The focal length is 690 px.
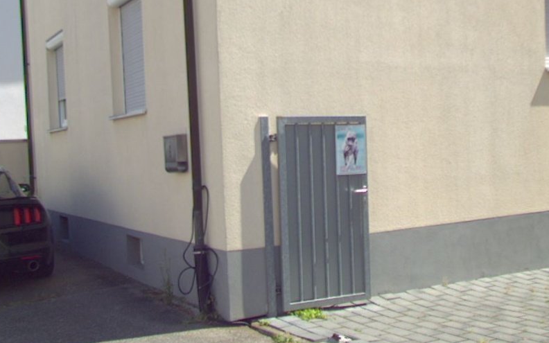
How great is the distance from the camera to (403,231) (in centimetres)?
647

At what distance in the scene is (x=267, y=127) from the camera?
570 centimetres

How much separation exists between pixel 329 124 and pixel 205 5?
4.63 ft

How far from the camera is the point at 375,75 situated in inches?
247

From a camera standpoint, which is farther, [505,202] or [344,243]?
[505,202]

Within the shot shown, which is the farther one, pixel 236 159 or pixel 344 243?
pixel 344 243

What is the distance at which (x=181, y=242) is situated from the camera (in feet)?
21.0

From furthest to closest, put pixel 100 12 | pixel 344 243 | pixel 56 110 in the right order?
pixel 56 110 > pixel 100 12 > pixel 344 243

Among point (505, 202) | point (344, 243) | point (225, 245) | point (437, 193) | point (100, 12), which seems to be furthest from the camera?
point (100, 12)

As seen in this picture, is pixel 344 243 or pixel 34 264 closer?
pixel 344 243

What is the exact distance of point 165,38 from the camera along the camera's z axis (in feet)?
21.1

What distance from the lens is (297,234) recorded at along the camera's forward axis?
227 inches

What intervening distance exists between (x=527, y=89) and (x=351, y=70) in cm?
234

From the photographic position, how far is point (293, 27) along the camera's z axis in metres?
5.82

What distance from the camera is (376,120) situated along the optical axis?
20.7 feet

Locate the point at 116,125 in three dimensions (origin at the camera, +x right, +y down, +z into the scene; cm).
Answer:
(-183, -52, 798)

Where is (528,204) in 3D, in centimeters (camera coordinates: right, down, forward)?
(271, 34, 735)

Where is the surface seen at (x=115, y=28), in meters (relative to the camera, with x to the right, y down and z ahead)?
(-1.84, -1.60, 7.99)

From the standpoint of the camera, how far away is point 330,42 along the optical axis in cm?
601

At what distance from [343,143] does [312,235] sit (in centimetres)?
82

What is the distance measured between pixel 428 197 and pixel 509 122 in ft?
4.34

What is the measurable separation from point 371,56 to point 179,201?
7.09ft

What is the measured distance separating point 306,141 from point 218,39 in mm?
1109
